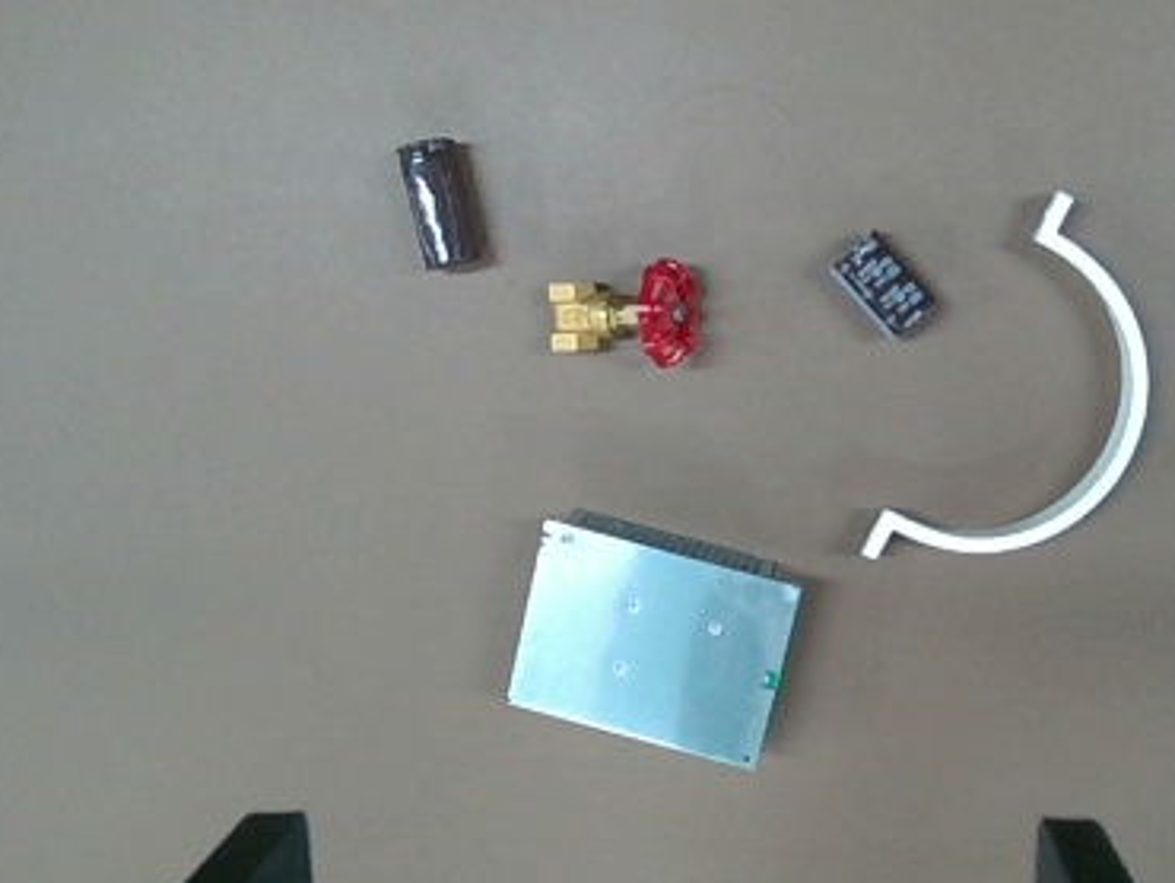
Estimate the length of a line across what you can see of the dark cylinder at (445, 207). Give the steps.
Real span ~ 6.4 cm
Endpoints: (430, 141), (460, 271)
Span in pixels = sqrt((460 - 430)**2 + (271 - 141)**2) = 133 px
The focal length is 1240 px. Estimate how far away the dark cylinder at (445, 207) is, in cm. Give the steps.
Depth = focal length * real span / span in pixels = 1240 * 6.4 / 133 = 59.7 cm
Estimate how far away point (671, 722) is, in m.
0.612
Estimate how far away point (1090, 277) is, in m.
0.577
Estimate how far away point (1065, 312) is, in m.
0.603
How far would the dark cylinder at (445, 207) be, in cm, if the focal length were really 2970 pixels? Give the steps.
Depth = focal length * real span / span in pixels = 2970 * 6.4 / 133 = 142.9 cm
